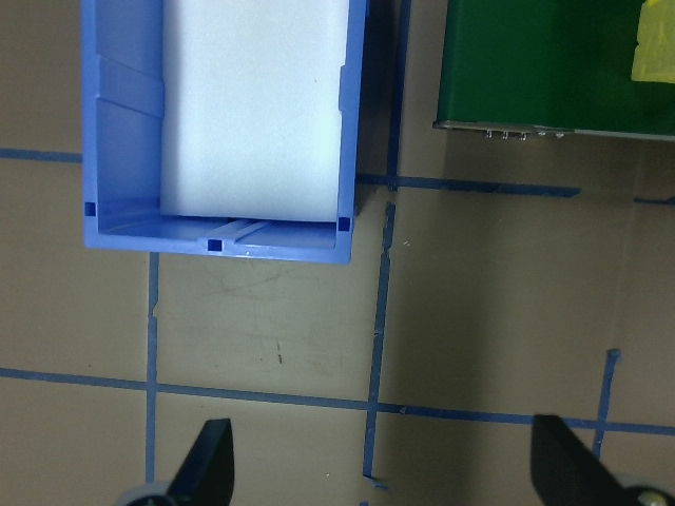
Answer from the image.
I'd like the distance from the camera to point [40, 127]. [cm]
49.1 centimeters

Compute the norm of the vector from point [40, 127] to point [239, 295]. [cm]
26.3 centimeters

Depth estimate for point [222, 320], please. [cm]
51.1 centimeters

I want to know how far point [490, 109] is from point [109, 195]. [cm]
30.8 centimeters

